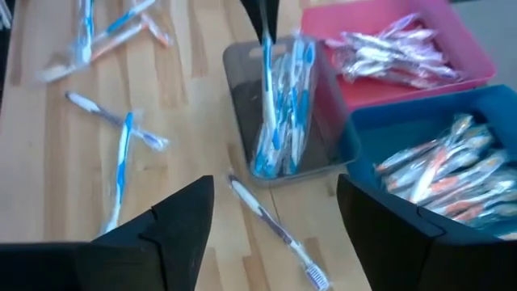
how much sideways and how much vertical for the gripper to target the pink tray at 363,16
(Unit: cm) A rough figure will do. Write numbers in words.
seventeen centimetres right, then ten centimetres up
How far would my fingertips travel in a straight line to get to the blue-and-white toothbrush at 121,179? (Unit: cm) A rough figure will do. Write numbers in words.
thirty-one centimetres
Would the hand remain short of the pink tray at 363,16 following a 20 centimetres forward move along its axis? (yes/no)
yes
